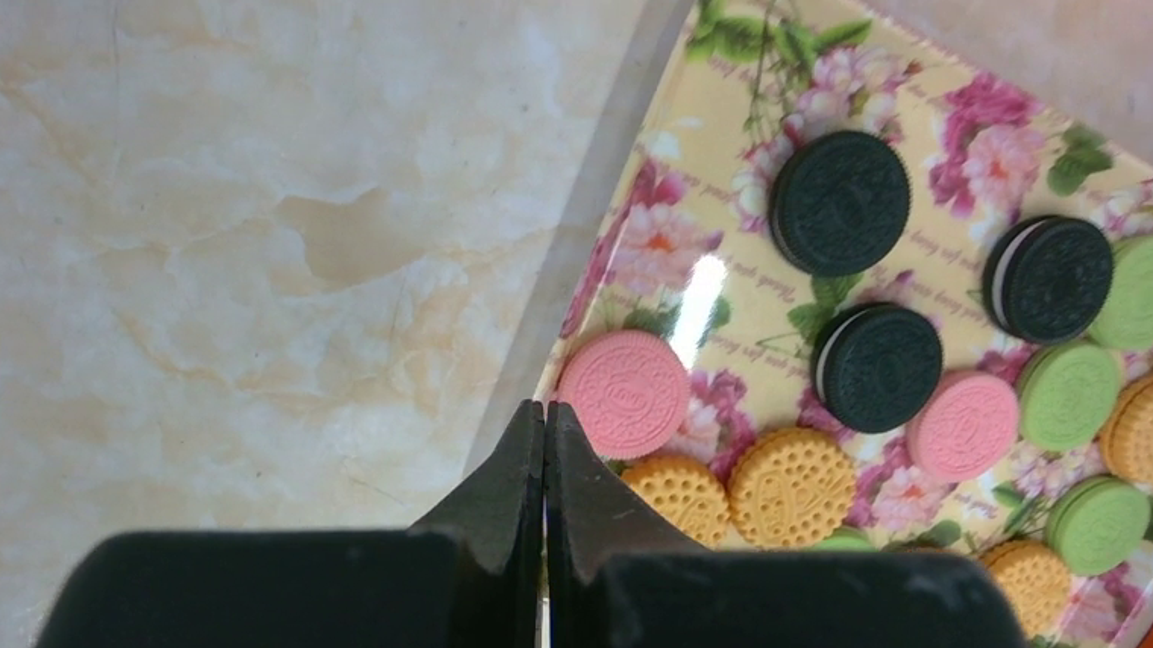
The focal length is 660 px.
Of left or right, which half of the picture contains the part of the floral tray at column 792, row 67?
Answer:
Right
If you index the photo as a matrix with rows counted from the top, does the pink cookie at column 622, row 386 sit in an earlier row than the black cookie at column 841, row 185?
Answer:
No
